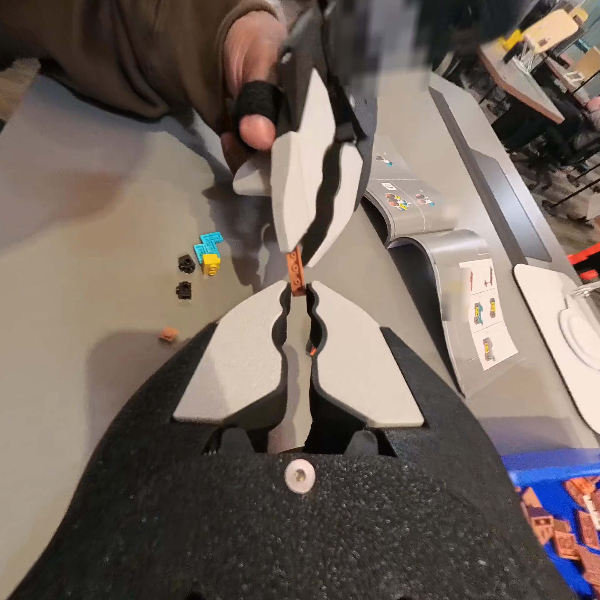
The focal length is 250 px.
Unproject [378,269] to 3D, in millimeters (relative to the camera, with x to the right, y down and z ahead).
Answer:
(83, -32, 265)

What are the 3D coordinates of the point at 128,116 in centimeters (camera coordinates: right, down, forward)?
(-15.5, -16.6, 22.8)

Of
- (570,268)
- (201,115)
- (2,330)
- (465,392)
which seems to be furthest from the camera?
(570,268)

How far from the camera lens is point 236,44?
0.162 meters

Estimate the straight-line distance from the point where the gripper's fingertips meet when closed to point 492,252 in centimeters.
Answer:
36.5

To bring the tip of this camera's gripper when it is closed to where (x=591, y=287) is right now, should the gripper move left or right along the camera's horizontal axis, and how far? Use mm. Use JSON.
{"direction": "right", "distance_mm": 426}

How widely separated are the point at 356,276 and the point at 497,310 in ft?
0.608

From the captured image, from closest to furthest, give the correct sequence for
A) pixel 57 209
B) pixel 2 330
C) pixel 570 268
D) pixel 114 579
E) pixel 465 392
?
pixel 114 579, pixel 2 330, pixel 57 209, pixel 465 392, pixel 570 268

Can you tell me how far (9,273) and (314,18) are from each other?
0.218 metres

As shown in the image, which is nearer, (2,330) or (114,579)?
(114,579)

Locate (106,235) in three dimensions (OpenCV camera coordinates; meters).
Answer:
(-0.135, -0.045, 0.176)

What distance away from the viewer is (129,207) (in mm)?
190

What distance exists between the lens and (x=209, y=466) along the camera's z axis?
51mm

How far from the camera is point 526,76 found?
6.593ft

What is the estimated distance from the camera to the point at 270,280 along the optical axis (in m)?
0.211

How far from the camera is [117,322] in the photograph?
0.157 meters

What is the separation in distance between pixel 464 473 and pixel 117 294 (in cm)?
19.3

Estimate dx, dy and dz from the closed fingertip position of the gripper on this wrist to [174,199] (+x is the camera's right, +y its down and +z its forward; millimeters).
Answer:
(-103, -74, 62)

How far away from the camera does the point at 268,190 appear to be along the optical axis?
0.448 ft

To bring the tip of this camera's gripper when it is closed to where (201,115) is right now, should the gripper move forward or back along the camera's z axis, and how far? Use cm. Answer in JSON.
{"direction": "forward", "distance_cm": 6.1}

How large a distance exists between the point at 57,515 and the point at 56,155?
0.226 m

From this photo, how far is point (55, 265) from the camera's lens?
157 mm

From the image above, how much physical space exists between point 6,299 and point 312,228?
178 millimetres

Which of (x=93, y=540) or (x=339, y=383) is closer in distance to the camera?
(x=93, y=540)

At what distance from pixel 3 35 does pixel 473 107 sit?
2.712 feet

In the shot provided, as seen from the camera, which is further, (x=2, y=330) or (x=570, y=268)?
(x=570, y=268)

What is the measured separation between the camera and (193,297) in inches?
7.11
